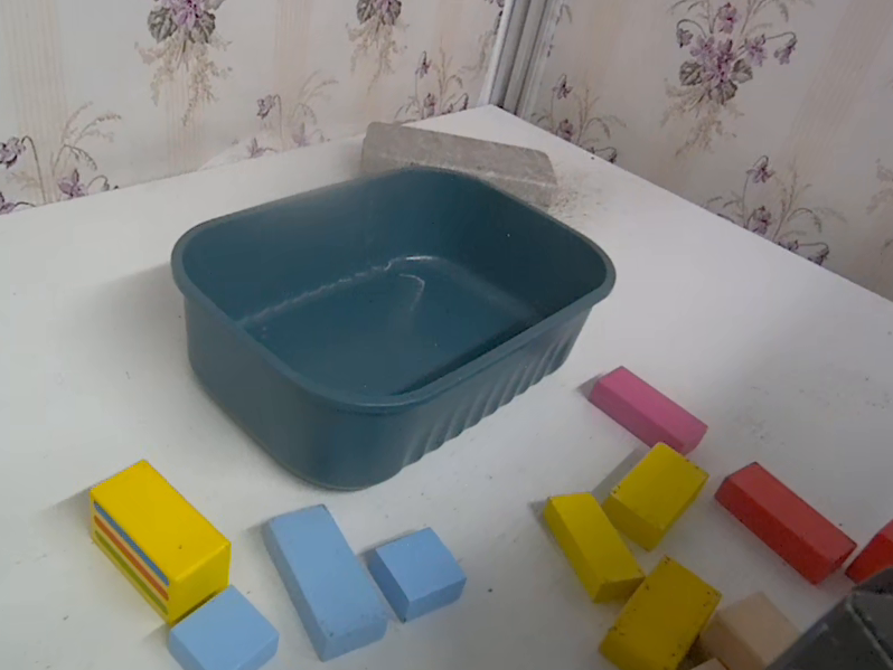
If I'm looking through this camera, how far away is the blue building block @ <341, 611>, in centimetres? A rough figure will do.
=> ~30cm
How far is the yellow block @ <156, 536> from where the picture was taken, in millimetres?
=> ~294mm
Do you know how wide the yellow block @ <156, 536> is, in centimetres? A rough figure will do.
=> ~4cm
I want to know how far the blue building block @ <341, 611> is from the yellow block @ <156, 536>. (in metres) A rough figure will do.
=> ~0.08m
